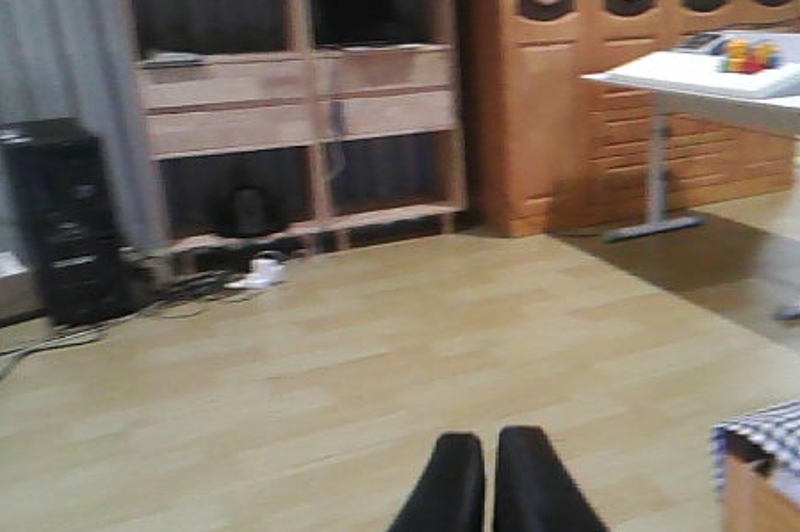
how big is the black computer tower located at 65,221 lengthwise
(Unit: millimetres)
726 mm
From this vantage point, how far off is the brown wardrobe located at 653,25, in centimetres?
377.4 cm
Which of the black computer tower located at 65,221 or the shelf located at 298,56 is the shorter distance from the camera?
The black computer tower
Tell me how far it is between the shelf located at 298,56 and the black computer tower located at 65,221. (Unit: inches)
40.7 in
